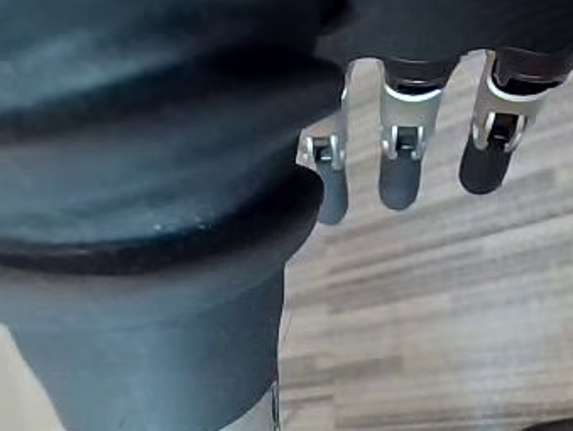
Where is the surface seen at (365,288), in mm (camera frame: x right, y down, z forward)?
(111, 100, 693)

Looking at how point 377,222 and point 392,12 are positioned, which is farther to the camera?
point 377,222

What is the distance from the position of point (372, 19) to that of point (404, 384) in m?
0.609

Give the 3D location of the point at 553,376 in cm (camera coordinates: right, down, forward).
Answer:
(29.8, 17.9, 52.9)

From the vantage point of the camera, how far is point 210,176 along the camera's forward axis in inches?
2.08

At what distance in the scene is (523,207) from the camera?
59.7cm

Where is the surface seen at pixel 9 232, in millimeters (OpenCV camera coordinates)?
(-28, 2, 56)

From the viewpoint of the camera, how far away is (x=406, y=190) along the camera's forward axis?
0.613 feet

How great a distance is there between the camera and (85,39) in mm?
46

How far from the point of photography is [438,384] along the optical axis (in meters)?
0.597

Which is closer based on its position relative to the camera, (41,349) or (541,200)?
(41,349)

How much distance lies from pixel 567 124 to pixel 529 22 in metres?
0.603

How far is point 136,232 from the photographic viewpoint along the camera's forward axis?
0.180 ft

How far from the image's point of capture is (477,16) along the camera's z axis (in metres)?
0.079

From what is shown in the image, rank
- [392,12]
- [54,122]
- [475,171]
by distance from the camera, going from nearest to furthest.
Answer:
1. [54,122]
2. [392,12]
3. [475,171]

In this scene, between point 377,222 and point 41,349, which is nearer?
point 41,349

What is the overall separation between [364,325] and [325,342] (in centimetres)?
6.6

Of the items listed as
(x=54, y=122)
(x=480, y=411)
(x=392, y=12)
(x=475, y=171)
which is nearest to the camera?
(x=54, y=122)

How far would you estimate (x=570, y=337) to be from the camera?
529 millimetres

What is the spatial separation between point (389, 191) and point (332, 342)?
1.787 feet

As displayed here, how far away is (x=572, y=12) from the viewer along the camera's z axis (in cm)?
7.9

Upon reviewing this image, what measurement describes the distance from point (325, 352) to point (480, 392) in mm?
222

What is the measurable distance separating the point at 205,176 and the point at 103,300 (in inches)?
0.65
